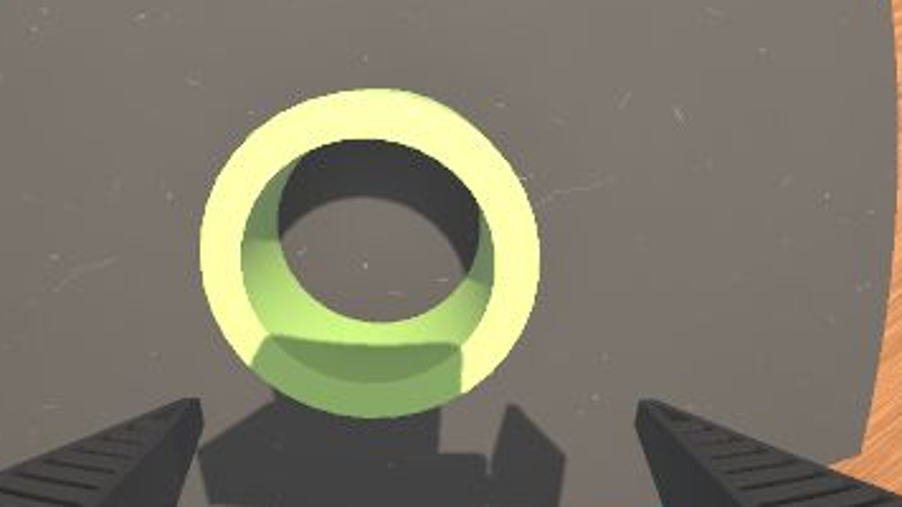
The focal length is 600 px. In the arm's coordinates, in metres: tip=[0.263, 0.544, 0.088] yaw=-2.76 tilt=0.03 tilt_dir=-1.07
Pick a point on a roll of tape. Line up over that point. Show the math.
Roll of tape: pixel (338, 343)
Where the gripper would land: (420, 254)
Gap right in the picture ≈ -0.028 m
Gap up in the picture ≈ -0.025 m
Picture right, in the arm's axes = (cos(yaw), sin(yaw)) = (cos(-2.76), sin(-2.76)) = (-0.928, -0.372)
Picture up, in the arm's axes = (-sin(yaw), cos(yaw)) = (0.372, -0.928)
Move = gap right × picture right + gap up × picture up = -0.028 × (-0.928, -0.372) + (-0.025) × (0.372, -0.928) = (0.017, 0.034) m
New position = tip + move = (0.263, 0.544) + (0.017, 0.034) = (0.280, 0.578) m
Distance to move = √(0.017² + 0.034²) = 0.038 m
Lined up before moving (within 0.02 m)? 0.038 ≥ 0.02, so no
